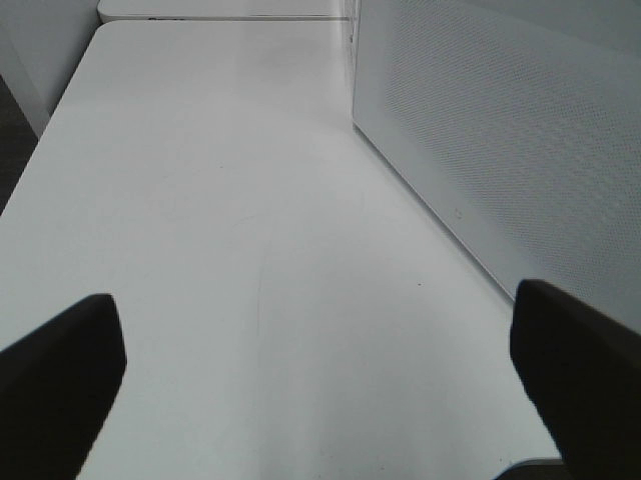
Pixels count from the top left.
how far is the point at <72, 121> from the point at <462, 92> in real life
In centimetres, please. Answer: roughly 43.0 centimetres
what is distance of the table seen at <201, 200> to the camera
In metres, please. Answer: roughly 0.484 metres
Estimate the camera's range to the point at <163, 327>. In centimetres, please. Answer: roughly 39.7 centimetres
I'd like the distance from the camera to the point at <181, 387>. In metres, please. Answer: roughly 0.366 metres
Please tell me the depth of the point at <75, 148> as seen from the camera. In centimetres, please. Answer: roughly 53.2 centimetres
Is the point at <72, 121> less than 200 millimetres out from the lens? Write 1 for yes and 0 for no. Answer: 0
